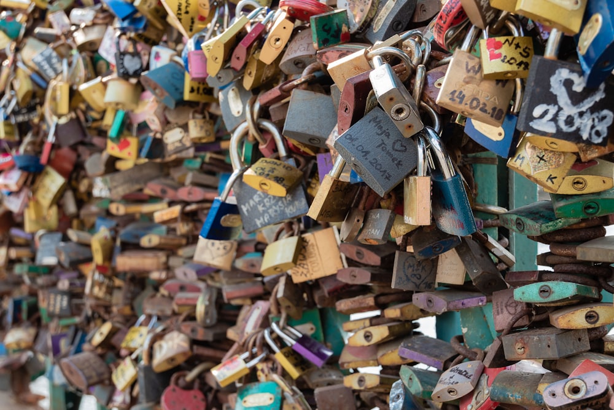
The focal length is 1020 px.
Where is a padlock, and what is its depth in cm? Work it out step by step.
Position in the image: (260, 201)
Edge pixels: (231, 138), (281, 220)
Apparent size = √((281 − 231)² + (220 − 138)²) = 96 px
Real size ≈ 7.4 cm
Distance from the camera = focal length × real size / apparent size = 1020 × 7.4 / 96 = 78.6 cm
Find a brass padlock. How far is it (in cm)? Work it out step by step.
Position in the image: (473, 87)
Edge pixels: (455, 50), (497, 125)
Apparent size = √((497 − 455)² + (125 − 50)²) = 86 px
Real size ≈ 5.2 cm
Distance from the camera = focal length × real size / apparent size = 1020 × 5.2 / 86 = 61.7 cm
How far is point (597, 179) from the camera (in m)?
0.636
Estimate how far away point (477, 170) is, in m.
0.757
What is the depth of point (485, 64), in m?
0.603
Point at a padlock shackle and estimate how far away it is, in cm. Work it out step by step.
Position in the image: (244, 133)
Edge pixels: (229, 148), (280, 133)
Apparent size = √((280 − 229)² + (148 − 133)²) = 53 px
Real size ≈ 4.2 cm
Distance from the camera = focal length × real size / apparent size = 1020 × 4.2 / 53 = 80.8 cm
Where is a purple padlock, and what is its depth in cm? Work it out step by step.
Position in the image: (304, 345)
Edge pixels: (271, 324), (327, 359)
Apparent size = √((327 − 271)² + (359 − 324)²) = 66 px
Real size ≈ 5.6 cm
Distance from the camera = focal length × real size / apparent size = 1020 × 5.6 / 66 = 86.5 cm
